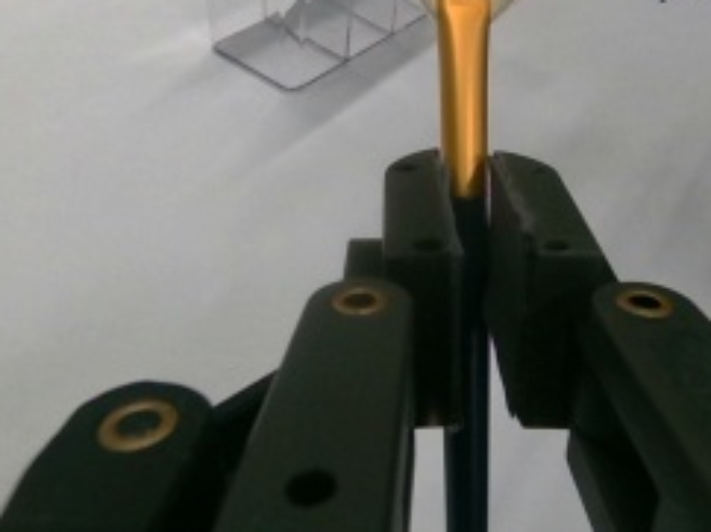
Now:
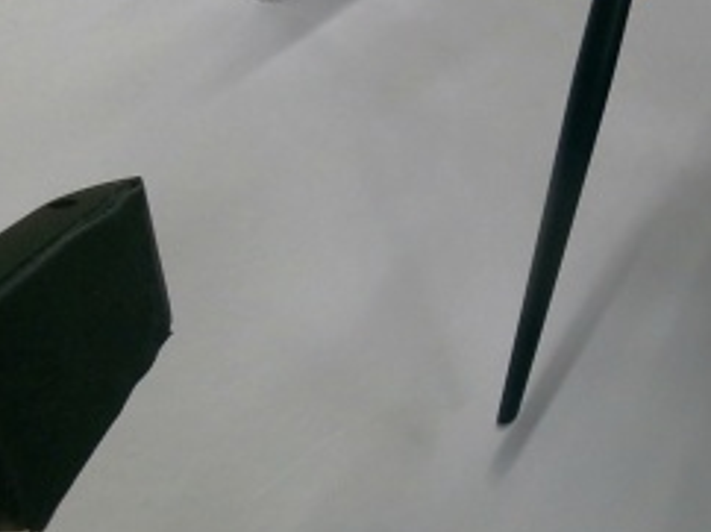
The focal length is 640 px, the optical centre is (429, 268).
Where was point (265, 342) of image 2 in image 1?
hidden
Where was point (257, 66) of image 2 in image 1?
[280, 151]
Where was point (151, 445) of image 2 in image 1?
hidden
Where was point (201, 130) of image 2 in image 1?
[230, 209]
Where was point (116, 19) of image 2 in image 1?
[151, 110]
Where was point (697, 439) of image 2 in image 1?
hidden
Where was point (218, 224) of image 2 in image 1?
[248, 294]
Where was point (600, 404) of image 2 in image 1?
hidden
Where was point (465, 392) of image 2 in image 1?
hidden
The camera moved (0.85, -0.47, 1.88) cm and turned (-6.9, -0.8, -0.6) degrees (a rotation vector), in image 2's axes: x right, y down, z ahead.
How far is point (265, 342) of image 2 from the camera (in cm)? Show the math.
In image 1: hidden, so can't triangulate
Estimated depth: about 19.7 cm
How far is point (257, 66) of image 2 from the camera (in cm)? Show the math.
In image 1: (280, 151)
Lens distortion: small
Without the rotation = (280, 151) rotated by (6.9, 0.8, 0.6) degrees = (287, 68)
Parallax in x = 287 - 257 = 30 px
Pixels from centre = 287 - 429 = -142 px
Depth = (focal length * move right - pixels from centre * move ahead) / parallax = (640 * 0.85 - (-142) * 1.88) / 30 = (544 - (-266.96)) / 30 = 810.96 / 30 = 27.0 cm
